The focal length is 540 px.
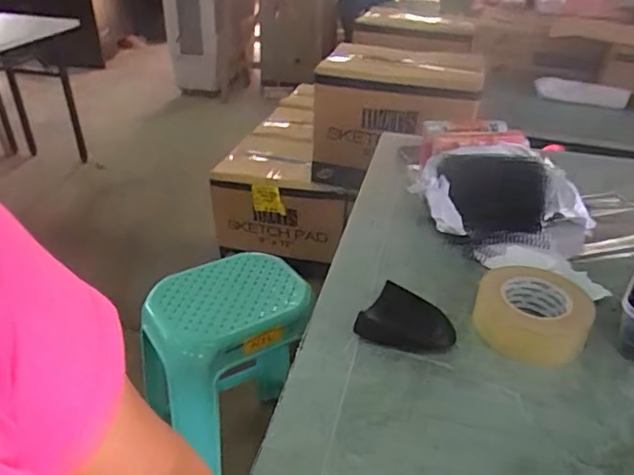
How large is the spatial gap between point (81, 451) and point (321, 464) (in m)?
0.31

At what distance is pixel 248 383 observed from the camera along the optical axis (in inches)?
60.02

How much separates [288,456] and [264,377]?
1.01m

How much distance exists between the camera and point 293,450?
527 mm

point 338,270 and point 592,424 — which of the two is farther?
point 338,270

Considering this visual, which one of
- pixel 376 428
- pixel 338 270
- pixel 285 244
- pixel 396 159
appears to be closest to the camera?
pixel 376 428

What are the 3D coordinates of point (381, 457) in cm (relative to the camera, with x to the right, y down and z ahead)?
(6.1, 20.9, 51.4)

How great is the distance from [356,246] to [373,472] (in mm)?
433

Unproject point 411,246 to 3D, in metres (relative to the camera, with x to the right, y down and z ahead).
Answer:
(0.149, 0.014, 0.858)

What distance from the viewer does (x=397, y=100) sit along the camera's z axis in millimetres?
1706

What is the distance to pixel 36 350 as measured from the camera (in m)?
0.22

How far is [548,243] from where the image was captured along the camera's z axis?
879 mm

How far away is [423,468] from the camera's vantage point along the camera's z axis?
0.50 meters

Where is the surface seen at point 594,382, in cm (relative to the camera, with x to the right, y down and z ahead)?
(31.0, 16.3, 60.5)

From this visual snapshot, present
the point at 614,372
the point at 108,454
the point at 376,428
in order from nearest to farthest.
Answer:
the point at 108,454, the point at 376,428, the point at 614,372

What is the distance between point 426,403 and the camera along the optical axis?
1.863 feet

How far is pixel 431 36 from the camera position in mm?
2568

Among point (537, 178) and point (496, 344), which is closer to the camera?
point (496, 344)

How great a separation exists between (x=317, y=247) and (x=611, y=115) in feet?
4.32

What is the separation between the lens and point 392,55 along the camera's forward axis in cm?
203.4

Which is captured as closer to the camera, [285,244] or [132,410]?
[132,410]

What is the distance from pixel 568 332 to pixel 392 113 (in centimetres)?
127.4

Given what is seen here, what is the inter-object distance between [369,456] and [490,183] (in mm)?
528
